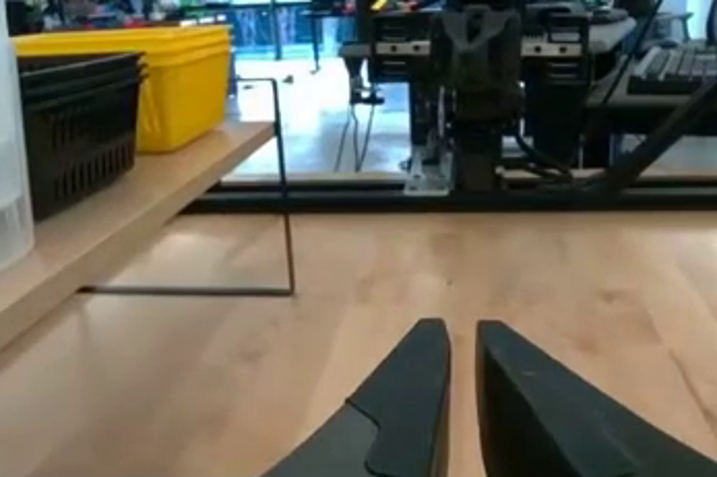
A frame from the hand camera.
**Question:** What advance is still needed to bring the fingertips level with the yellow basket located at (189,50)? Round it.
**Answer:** 35cm.

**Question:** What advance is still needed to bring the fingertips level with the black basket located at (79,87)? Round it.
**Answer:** 22cm.

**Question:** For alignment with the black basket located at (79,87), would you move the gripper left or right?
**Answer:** Left.

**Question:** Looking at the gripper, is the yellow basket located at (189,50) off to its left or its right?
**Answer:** Left.

